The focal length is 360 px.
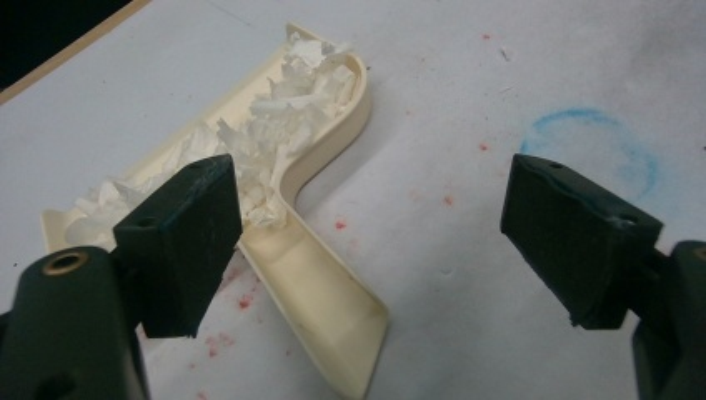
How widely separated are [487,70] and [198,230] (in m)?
0.154

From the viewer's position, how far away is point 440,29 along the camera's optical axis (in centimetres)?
20.1

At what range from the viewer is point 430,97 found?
178mm

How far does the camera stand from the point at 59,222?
20.8 cm

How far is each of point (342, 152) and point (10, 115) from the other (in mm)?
319

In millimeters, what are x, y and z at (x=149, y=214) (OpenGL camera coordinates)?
(-42, -3, -74)

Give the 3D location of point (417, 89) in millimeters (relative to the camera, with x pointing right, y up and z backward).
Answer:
(32, 56, -183)

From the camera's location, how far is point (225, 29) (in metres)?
0.275

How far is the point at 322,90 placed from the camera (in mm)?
173

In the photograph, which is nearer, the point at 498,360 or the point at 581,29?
the point at 498,360

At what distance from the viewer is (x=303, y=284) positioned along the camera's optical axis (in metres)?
0.146

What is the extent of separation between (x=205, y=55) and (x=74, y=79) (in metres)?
0.139

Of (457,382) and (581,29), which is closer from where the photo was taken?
(457,382)

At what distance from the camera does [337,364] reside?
0.126m

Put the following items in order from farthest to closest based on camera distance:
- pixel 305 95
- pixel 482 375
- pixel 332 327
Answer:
1. pixel 305 95
2. pixel 332 327
3. pixel 482 375

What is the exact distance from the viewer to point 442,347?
0.119 metres

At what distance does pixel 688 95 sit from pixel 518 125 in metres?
0.061

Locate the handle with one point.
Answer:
[322,307]
